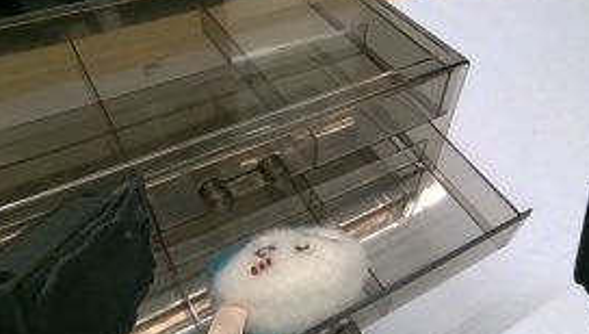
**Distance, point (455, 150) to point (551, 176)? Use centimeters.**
Best guess: 11.8 centimeters.

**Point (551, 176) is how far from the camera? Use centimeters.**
I'd say 30.3 centimeters.

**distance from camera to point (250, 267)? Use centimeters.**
Roughly 17.0 centimeters from the viewpoint.

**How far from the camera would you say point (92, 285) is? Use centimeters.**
Its depth is about 7.5 centimeters.

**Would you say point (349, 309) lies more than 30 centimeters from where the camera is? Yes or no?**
No.

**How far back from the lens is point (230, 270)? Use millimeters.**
Roughly 173 millimeters.

